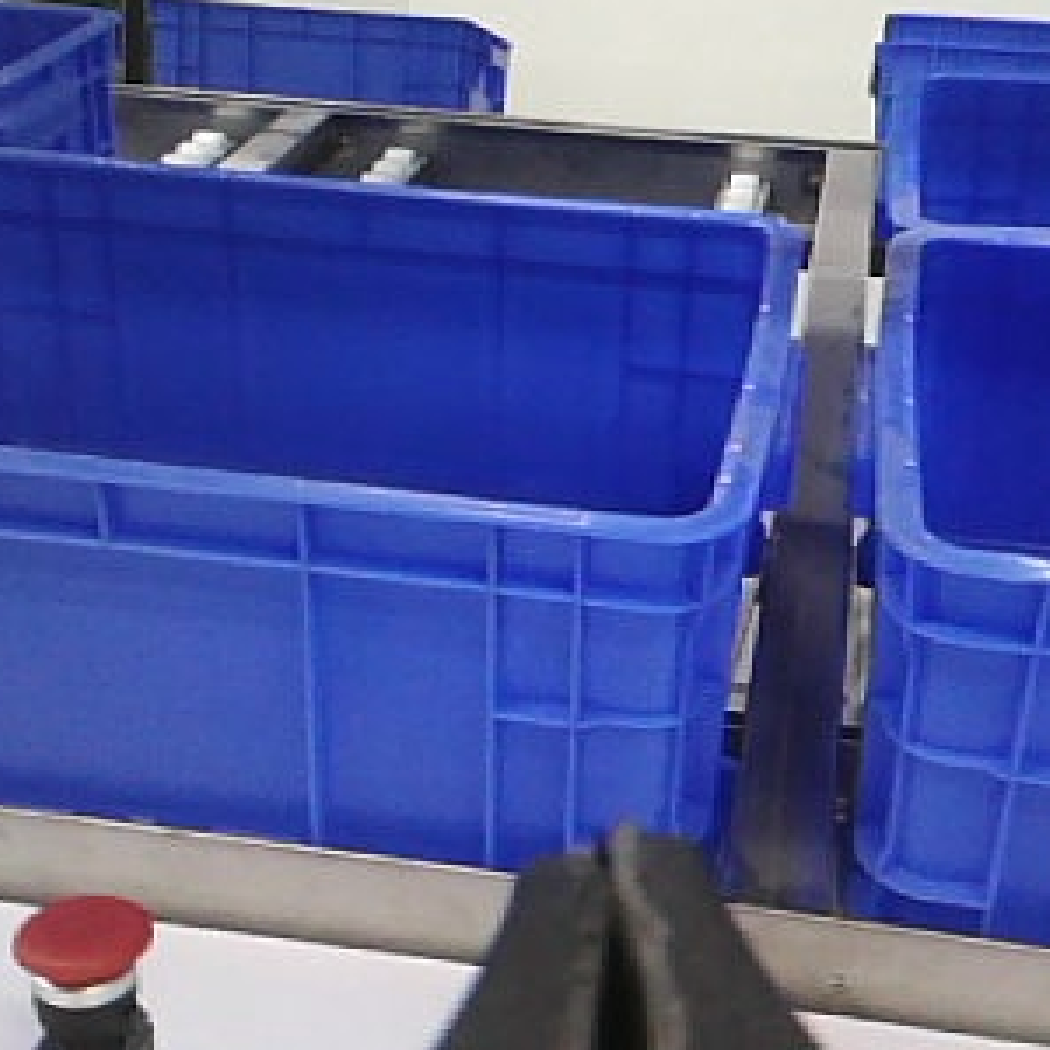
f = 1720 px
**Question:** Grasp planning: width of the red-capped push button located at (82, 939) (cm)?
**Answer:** roughly 3.7 centimeters

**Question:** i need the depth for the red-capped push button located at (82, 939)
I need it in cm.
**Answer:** roughly 49.1 centimeters

